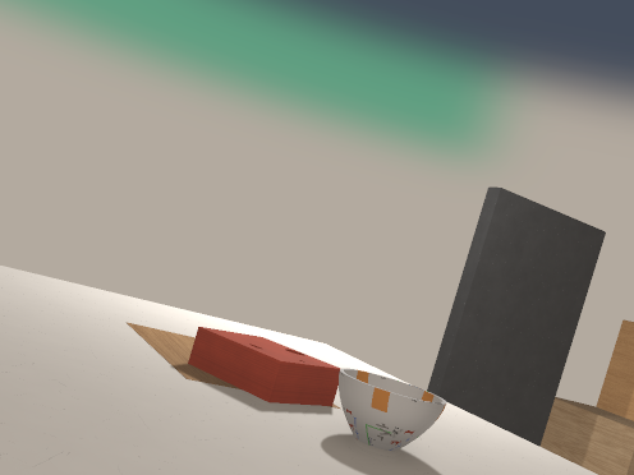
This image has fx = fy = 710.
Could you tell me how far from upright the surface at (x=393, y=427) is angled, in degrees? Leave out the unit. 31
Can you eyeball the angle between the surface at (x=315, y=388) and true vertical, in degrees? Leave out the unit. 0
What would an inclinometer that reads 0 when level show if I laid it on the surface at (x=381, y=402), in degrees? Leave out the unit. 74
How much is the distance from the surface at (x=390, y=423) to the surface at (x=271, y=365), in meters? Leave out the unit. 0.172
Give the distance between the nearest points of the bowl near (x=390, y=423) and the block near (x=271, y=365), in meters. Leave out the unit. 0.066
